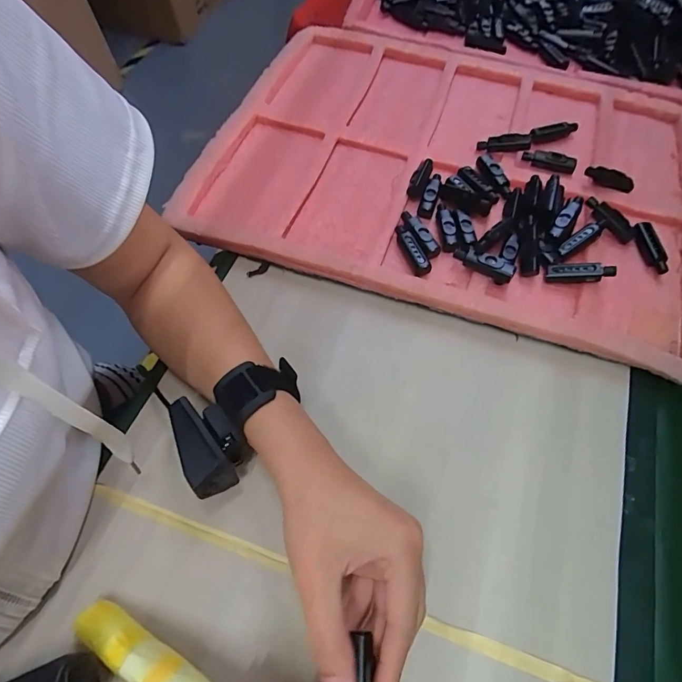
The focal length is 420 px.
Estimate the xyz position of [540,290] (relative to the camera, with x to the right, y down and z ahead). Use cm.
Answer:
(18.4, -4.6, 37.3)

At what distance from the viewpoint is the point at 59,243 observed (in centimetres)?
23.7

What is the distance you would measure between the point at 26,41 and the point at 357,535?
280mm

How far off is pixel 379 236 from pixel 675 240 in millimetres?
297

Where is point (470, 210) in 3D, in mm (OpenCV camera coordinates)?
(127, -125, 403)

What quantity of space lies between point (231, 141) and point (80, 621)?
1.462 ft

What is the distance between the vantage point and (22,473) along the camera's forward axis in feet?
0.709

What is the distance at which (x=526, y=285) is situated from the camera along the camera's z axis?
378 mm

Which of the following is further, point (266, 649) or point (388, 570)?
point (266, 649)

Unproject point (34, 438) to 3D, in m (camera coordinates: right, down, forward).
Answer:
(-0.152, 0.049, 0.214)

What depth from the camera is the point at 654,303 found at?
0.366 m

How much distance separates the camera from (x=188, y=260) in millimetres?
331

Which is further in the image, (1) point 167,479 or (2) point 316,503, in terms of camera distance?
(1) point 167,479

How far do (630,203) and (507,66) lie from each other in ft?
0.797

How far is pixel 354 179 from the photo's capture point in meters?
0.446

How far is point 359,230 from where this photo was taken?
1.336 feet

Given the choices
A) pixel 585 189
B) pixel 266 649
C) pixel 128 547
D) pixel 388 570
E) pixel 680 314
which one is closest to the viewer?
pixel 388 570

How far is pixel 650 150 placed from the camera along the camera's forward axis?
0.476m

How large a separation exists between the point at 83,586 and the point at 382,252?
341 millimetres

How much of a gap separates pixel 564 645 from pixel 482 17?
719 mm

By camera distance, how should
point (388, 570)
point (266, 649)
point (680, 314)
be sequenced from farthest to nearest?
point (680, 314) > point (266, 649) > point (388, 570)

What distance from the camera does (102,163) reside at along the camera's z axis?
9.43 inches
